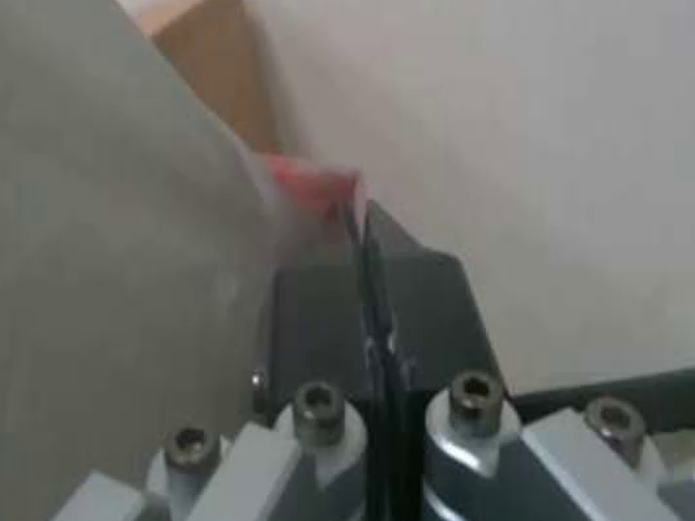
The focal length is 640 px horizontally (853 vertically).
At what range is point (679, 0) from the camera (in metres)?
0.544

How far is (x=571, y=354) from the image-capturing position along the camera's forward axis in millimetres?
672

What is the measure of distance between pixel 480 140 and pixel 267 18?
0.217 meters

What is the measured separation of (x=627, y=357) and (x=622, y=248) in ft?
0.312

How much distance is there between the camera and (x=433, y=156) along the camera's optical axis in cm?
61.3

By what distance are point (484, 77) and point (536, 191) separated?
9.6 centimetres

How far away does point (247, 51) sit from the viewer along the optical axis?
22.49 inches

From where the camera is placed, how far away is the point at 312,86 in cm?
60.2

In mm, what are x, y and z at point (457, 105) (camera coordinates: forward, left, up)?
(594, -100, 108)

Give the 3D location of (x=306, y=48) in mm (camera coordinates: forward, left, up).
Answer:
(591, 40, 149)

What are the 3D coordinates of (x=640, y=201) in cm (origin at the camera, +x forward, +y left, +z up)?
(60.4, -26.8, 4.1)

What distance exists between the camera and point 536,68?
1.879 ft

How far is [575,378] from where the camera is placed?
683 mm

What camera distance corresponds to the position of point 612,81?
56.9cm

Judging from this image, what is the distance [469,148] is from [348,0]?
154mm

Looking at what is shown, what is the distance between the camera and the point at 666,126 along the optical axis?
579 mm
